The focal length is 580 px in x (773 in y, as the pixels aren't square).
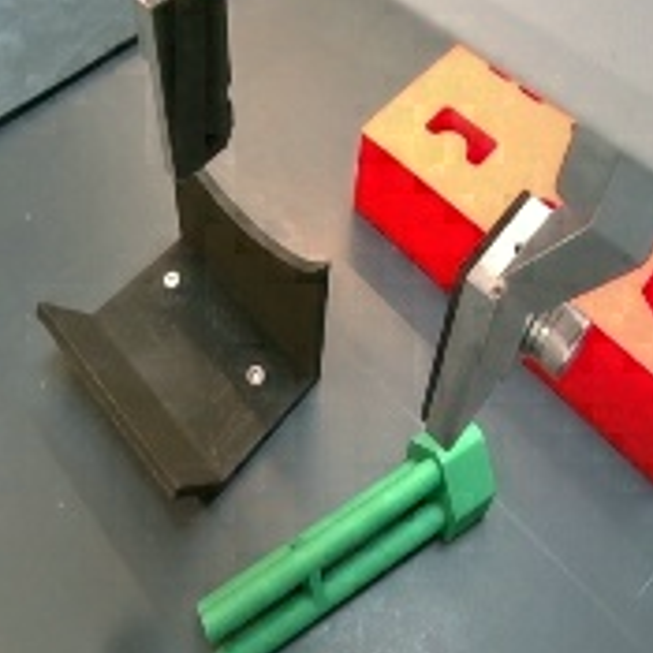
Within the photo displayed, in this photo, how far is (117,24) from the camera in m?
0.476

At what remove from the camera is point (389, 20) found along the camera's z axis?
1.735 feet

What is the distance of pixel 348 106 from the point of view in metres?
0.468

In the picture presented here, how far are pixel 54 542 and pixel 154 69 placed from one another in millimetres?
203

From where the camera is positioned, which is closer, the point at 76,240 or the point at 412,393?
the point at 412,393

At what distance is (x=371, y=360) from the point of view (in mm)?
353

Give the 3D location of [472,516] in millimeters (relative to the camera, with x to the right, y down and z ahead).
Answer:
(73, 72, 296)

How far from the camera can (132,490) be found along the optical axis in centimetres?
30.0

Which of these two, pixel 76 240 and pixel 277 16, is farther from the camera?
pixel 277 16

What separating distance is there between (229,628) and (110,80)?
0.355m

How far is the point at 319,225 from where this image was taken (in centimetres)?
40.3

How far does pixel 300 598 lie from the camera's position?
0.268m

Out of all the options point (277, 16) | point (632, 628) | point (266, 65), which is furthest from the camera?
point (277, 16)

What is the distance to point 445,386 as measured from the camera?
5.01 inches

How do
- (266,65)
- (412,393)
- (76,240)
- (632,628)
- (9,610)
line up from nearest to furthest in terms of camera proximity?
1. (9,610)
2. (632,628)
3. (412,393)
4. (76,240)
5. (266,65)

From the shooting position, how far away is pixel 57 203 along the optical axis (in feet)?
1.296

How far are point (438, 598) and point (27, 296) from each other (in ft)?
0.913

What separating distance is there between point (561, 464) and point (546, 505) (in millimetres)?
23

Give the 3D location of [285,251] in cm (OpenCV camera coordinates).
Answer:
(-2.2, -2.9, 30.7)

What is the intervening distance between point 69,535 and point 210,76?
0.202 meters

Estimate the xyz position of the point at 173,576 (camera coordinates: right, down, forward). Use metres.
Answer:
(-0.076, 0.094, 0.280)

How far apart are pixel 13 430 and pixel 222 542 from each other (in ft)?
0.424

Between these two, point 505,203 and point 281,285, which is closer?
point 281,285
